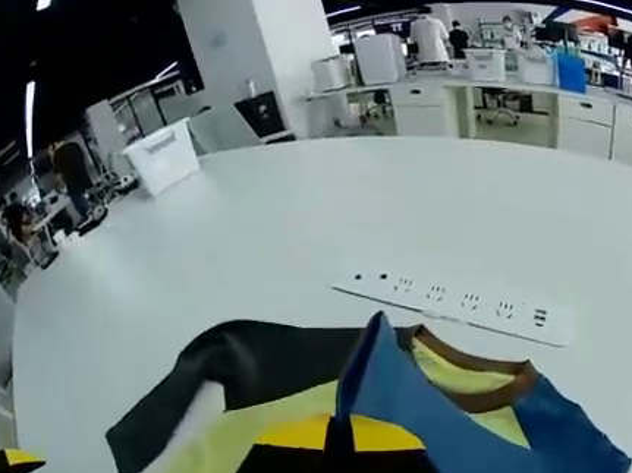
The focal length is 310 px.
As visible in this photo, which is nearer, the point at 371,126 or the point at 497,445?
the point at 497,445

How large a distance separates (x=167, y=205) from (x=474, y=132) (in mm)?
2742

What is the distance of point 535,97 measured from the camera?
119.23 inches

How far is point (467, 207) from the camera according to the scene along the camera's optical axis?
0.467 m

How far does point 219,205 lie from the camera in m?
0.764

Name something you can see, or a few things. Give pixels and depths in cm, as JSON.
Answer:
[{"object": "blue sleeve", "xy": [499, 444], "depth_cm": 16.1}, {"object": "long white power strip", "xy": [462, 302], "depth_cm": 31.3}]

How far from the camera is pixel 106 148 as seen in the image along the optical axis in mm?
4506

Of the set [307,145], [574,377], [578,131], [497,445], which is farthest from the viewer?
[578,131]

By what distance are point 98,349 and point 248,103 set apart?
87.57 inches

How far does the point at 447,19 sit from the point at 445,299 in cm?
675.5

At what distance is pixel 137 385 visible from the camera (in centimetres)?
32.9

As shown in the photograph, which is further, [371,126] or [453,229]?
[371,126]

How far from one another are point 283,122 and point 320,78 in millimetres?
487

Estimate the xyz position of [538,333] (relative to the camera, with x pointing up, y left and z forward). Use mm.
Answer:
(-94, -229, 246)

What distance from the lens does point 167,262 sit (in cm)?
59.0

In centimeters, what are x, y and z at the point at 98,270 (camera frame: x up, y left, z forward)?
(-7.4, 59.9, 69.7)

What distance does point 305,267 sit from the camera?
44.8 cm

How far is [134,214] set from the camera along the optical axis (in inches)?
39.39
